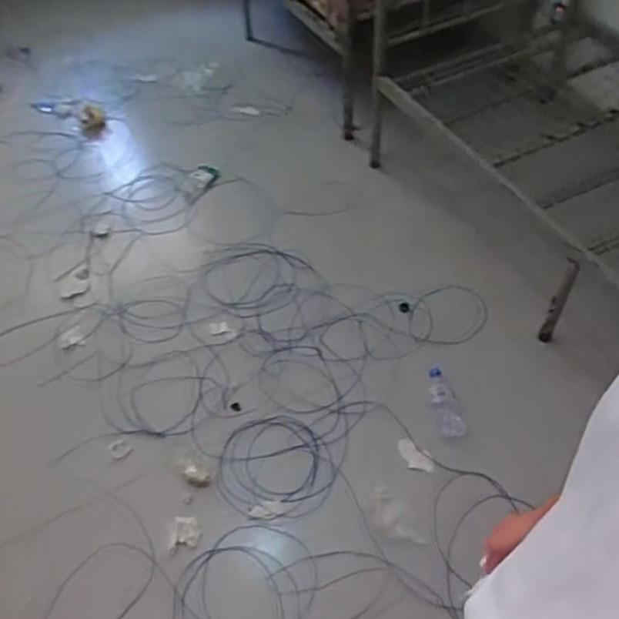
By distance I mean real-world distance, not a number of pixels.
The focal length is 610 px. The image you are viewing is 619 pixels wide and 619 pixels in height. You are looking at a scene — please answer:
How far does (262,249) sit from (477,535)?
133.3 centimetres

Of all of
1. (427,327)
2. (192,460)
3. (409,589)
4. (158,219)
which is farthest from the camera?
(158,219)

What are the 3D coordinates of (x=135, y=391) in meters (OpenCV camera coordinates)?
(-0.555, 0.262, 1.944)

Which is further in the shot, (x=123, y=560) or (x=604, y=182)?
(x=604, y=182)

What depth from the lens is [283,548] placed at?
157.8 cm

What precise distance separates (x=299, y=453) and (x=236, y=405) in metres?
0.264

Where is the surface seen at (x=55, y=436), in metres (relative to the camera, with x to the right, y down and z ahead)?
(-0.788, 0.393, 1.888)

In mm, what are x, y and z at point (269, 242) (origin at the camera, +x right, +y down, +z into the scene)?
(-159, -268, 2443)

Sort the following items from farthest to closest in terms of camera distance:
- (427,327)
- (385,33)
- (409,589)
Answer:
(385,33)
(427,327)
(409,589)

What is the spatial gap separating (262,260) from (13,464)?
1.111m

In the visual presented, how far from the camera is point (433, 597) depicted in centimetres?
147.8

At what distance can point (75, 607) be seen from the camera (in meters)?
1.489

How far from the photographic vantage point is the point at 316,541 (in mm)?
1584

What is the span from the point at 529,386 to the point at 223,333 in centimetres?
101.9

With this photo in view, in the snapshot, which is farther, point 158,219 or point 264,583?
point 158,219

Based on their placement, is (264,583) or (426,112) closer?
(264,583)

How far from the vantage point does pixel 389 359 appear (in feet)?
6.455

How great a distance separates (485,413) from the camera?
1.835m

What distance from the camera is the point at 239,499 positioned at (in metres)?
1.687

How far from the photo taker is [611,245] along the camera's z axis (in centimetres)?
173.2

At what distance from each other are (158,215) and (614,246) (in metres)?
1.801

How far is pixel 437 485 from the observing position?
1690 millimetres

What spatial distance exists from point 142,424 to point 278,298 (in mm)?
657
